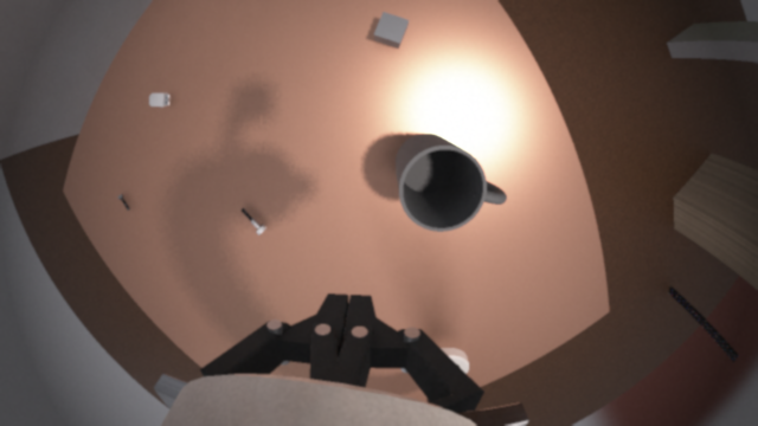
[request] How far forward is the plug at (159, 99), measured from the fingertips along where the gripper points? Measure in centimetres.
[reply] 20.6 cm
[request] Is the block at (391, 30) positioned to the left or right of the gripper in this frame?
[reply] right
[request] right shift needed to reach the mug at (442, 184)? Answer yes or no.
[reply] yes
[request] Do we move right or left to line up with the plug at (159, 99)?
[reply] left
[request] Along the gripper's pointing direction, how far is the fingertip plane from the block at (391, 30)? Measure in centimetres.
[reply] 18.2 cm
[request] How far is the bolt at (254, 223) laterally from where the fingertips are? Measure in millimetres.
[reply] left: 143 mm
